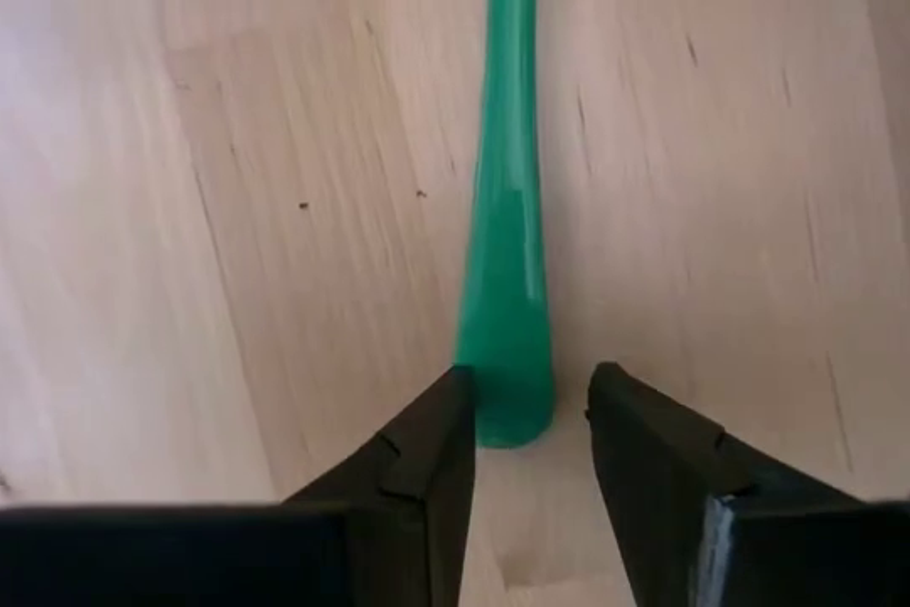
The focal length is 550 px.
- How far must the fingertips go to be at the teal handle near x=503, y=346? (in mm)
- 11mm.
